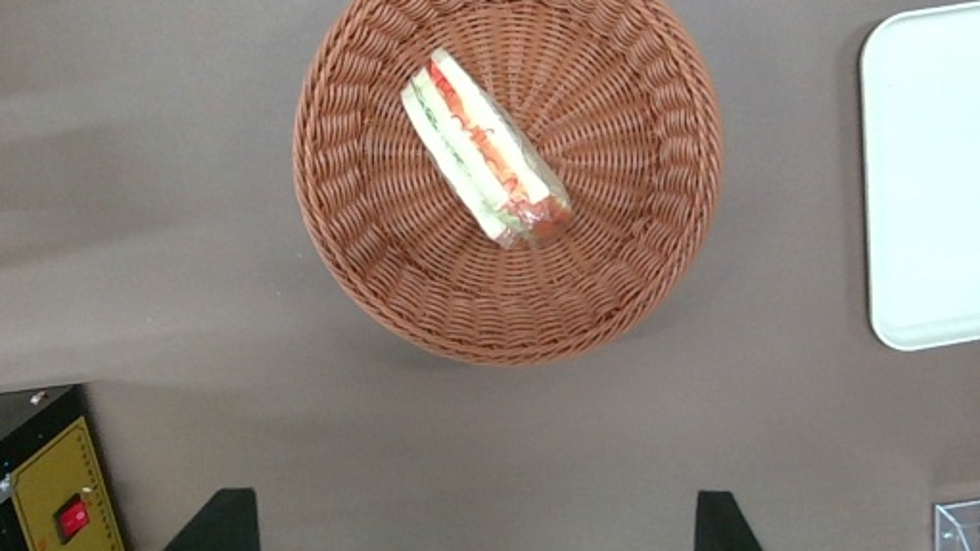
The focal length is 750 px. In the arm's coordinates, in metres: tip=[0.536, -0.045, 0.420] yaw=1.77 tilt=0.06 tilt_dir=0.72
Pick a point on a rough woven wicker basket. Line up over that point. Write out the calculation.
Rough woven wicker basket: pixel (568, 41)
Going straight down, the gripper lands at: (500, 249)
Gap right in the image ≈ 0.049 m
Gap up in the image ≈ 0.126 m
Image right, in the arm's axes = (cos(yaw), sin(yaw)) = (cos(1.77), sin(1.77)) = (-0.198, 0.980)
Image up, in the arm's axes = (-sin(yaw), cos(yaw)) = (-0.980, -0.198)
Move = gap right × image right + gap up × image up = 0.049 × (-0.198, 0.980) + 0.126 × (-0.980, -0.198) = (-0.133, 0.023) m
Target = tip + move = (0.536, -0.045) + (-0.133, 0.023) = (0.403, -0.022) m
Length of the move = √((-0.133)² + 0.023²) = 0.135 m
Lined up already (within 0.02 m)? 0.135 ≥ 0.02, so no
